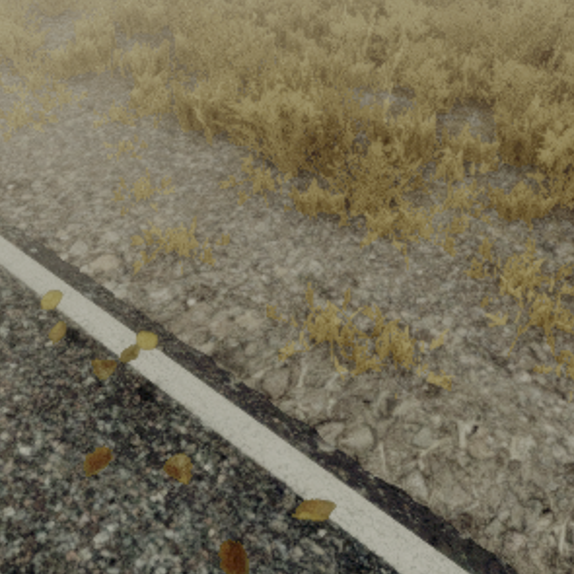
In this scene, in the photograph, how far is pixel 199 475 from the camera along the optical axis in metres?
2.82

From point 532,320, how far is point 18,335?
2768 mm

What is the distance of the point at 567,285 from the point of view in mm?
3820

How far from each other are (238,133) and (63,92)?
2.00 meters

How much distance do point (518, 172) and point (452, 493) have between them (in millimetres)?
2578

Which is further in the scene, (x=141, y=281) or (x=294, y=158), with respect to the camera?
(x=294, y=158)

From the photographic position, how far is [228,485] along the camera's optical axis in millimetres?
2792

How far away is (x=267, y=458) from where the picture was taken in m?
2.89

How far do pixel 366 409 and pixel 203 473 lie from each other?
34.3 inches

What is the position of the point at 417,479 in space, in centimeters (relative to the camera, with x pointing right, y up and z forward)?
(54, -80, 296)

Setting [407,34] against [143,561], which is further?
[407,34]

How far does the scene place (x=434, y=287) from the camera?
3824 mm

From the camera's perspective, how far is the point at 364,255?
4.02m

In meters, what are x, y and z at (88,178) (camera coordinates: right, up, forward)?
(-1.58, 0.87, 4.70)

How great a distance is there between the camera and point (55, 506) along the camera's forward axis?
2.68 m

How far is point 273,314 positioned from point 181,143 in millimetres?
2119

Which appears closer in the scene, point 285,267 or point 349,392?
point 349,392

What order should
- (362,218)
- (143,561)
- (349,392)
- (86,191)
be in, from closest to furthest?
1. (143,561)
2. (349,392)
3. (362,218)
4. (86,191)

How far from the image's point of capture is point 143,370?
321 centimetres

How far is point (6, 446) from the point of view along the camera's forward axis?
287cm

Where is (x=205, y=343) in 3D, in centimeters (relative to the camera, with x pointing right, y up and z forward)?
(-47, -29, 350)

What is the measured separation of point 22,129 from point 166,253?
7.64 feet

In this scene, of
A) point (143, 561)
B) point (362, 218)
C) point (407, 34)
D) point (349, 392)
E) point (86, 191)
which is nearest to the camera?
point (143, 561)
